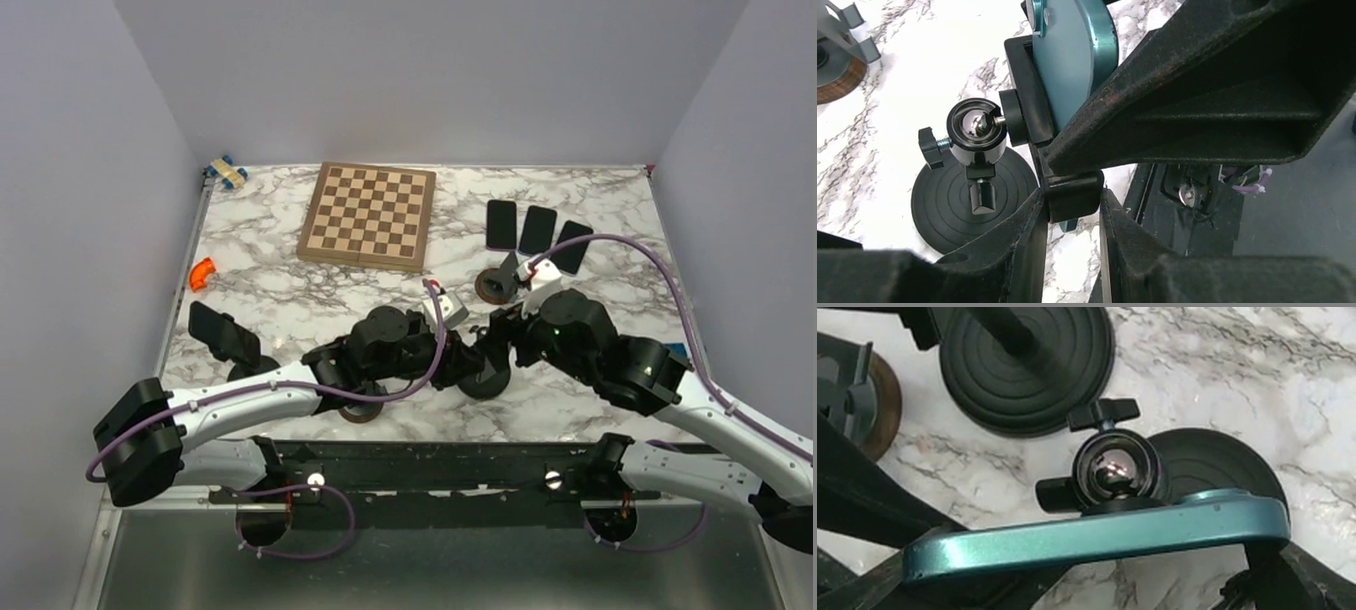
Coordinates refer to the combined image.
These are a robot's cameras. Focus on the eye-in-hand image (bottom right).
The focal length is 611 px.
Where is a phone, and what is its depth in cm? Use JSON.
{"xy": [1096, 536], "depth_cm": 10.2}
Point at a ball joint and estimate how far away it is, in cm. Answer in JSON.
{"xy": [1114, 467], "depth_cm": 18.2}
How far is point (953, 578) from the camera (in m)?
0.105
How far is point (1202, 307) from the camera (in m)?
0.381
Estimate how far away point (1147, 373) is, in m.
0.379
